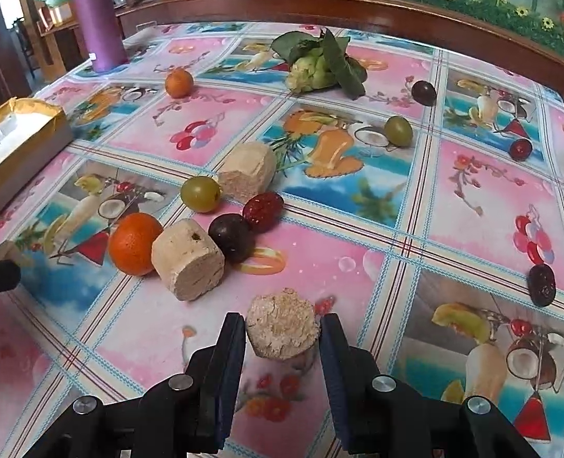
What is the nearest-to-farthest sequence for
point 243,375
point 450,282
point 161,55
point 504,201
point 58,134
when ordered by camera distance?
1. point 243,375
2. point 450,282
3. point 504,201
4. point 58,134
5. point 161,55

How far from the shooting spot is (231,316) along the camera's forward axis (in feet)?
0.377

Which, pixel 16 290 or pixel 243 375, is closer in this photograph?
pixel 243 375

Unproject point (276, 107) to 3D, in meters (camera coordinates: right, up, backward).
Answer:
(-0.005, 0.116, -0.292)

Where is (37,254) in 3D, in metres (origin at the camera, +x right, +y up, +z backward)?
(-0.183, -0.018, -0.188)

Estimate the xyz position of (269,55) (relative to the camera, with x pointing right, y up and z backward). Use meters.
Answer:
(-0.016, 0.229, -0.379)

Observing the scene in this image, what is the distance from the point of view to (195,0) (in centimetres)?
107.7

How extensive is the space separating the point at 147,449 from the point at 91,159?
276 mm

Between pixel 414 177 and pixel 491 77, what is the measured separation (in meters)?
0.237

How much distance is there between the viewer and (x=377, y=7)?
0.865 metres

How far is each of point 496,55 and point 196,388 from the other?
120.3cm

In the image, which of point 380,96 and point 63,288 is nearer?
point 63,288

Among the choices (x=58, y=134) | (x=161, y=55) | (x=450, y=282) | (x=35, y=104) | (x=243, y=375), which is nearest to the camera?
(x=243, y=375)

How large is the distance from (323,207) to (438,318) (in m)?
0.099

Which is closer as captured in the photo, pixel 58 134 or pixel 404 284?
pixel 404 284

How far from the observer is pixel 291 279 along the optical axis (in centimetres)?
17.2

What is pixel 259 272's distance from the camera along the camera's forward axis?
17.5 centimetres

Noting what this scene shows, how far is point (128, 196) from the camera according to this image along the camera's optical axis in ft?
0.717

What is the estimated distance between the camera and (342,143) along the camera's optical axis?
25.0 cm

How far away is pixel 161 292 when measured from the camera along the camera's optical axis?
6.63 inches

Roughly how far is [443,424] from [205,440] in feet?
0.191

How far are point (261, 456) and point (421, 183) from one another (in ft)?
0.660

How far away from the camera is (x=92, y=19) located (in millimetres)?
359
